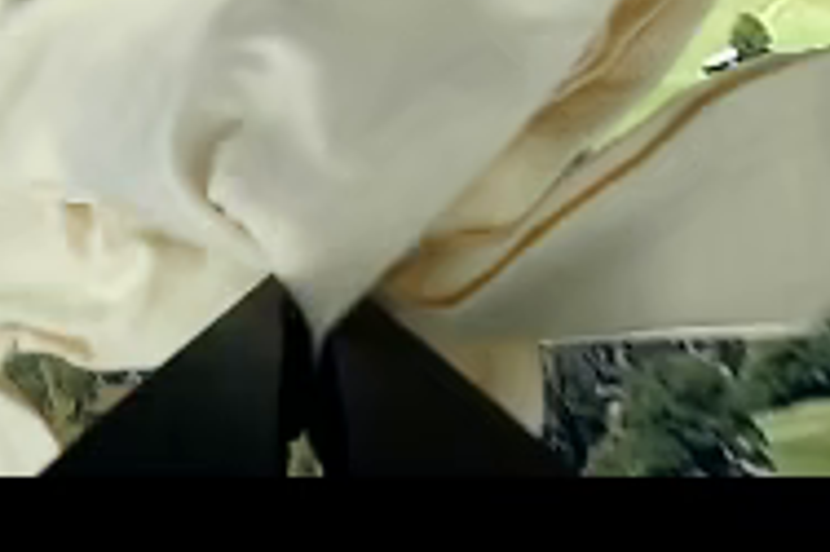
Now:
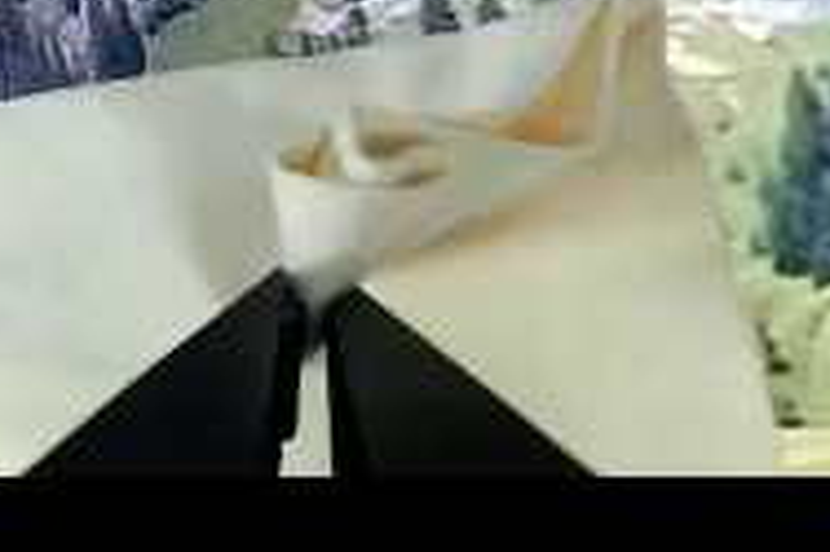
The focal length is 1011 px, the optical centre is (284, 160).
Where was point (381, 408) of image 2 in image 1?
on the gripper
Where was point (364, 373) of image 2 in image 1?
on the gripper
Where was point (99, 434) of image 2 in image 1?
on the gripper
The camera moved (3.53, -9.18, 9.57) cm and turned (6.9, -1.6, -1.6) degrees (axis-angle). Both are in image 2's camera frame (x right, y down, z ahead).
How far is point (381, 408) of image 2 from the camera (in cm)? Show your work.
Same point in image 1: it moves with the camera, so can't triangulate
Estimated depth ≈ 13.5 cm
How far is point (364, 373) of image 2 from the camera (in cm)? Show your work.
Same point in image 1: it moves with the camera, so can't triangulate
Estimated depth ≈ 14.7 cm
